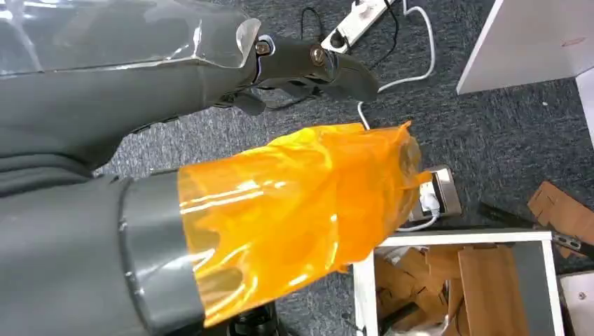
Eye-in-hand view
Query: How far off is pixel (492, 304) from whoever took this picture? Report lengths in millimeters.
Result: 597 millimeters
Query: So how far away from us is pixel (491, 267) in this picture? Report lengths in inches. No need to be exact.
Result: 24 inches
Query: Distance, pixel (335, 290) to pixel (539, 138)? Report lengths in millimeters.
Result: 604 millimeters
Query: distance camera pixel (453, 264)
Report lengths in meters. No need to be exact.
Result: 0.64 meters
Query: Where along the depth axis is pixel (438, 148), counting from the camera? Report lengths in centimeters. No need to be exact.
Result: 71 centimeters
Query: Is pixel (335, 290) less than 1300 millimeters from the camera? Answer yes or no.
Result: Yes
